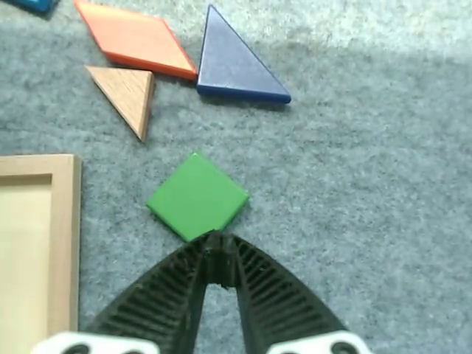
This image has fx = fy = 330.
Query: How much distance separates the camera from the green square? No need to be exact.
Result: Close to 157 mm.
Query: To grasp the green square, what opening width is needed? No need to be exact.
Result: It's about 36 mm across.
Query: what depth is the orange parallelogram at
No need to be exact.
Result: Roughly 170 mm from the viewpoint.
